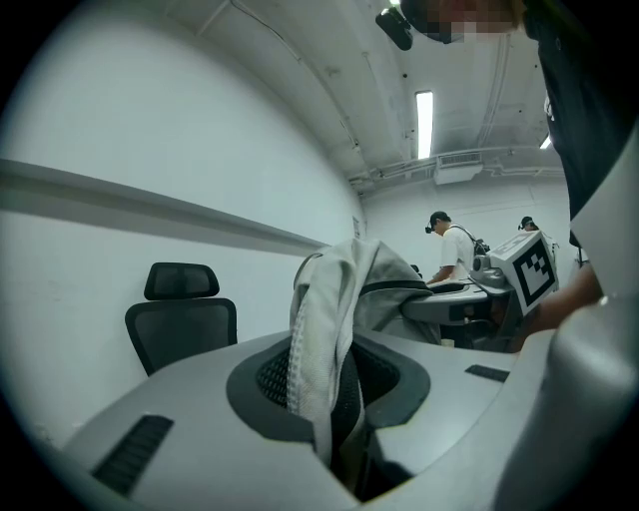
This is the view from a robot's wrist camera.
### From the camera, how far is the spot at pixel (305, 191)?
The depth is 145.5 cm.

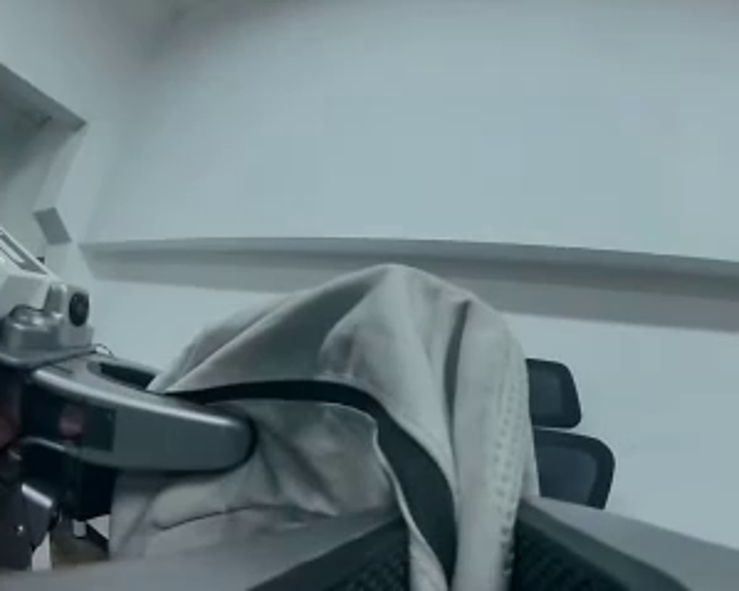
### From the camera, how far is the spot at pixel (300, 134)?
The depth is 124.2 cm.

